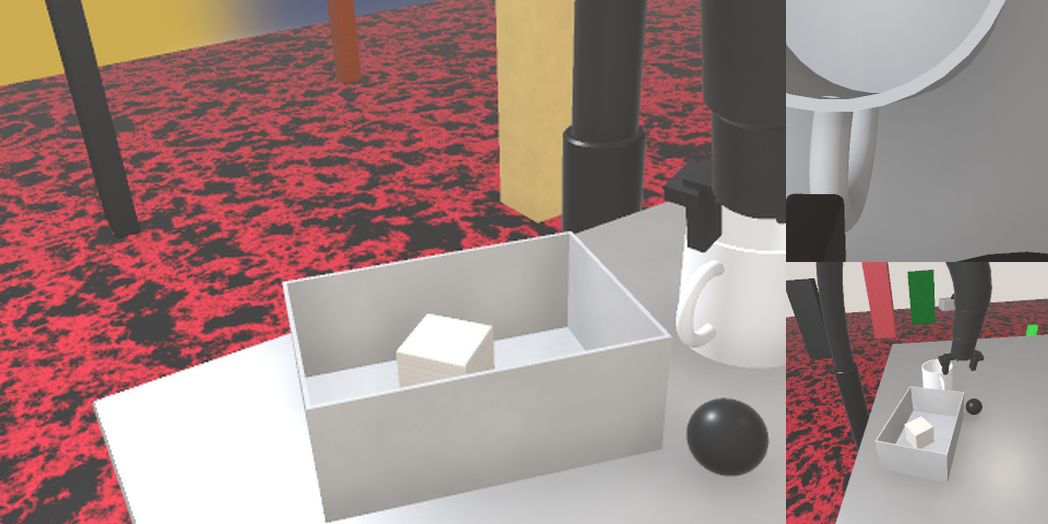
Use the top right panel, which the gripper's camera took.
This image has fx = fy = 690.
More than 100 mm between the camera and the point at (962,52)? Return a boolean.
true
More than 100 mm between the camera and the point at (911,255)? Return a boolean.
true
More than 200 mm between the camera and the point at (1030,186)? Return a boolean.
true
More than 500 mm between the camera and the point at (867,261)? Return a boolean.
false
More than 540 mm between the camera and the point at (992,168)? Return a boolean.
false
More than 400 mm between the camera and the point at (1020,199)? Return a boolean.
false
